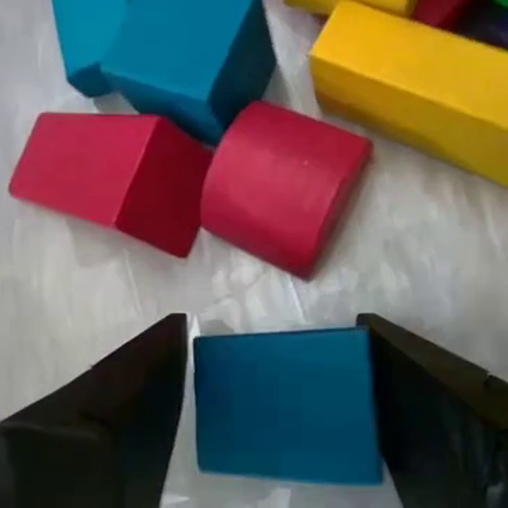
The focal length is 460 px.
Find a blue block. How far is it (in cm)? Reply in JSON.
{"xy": [285, 400], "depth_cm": 8.6}
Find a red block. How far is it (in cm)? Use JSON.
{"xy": [113, 168], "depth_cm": 10.7}
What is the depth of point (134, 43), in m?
0.11
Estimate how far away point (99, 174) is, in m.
0.11
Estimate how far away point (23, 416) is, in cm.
6.3
